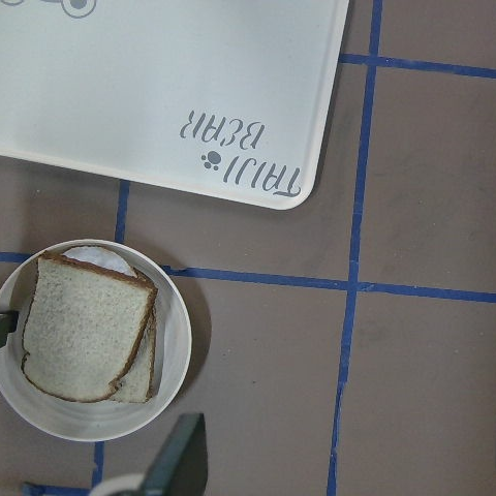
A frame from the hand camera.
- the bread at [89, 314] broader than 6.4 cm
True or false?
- true
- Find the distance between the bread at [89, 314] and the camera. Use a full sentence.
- From the viewpoint of this photo, the bread at [89, 314] is 45.2 cm away.
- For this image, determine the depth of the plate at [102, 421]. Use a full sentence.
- The range from the camera to the plate at [102, 421] is 48.9 cm.
